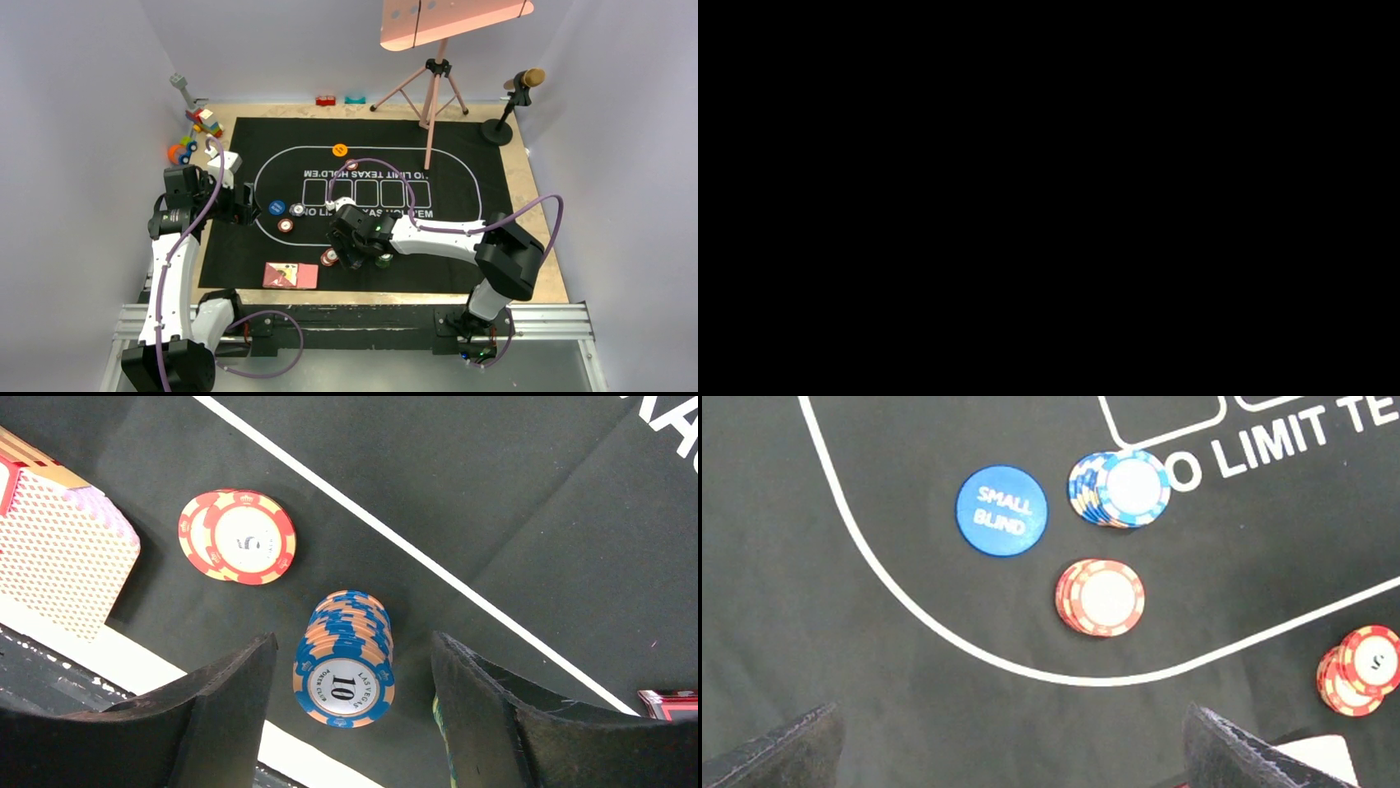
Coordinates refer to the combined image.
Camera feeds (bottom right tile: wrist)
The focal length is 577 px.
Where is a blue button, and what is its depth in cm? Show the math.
Position in the image: (999, 511)
Edges: (955, 511), (1048, 511)
Apparent span = 1048 − 955 = 93 px
Actual span ≈ 4.9 cm
Depth = focal length × actual span / apparent span = 577 × 4.9 / 93 = 30.4 cm
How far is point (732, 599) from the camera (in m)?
0.287
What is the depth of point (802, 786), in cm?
12.1
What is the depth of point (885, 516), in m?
0.300
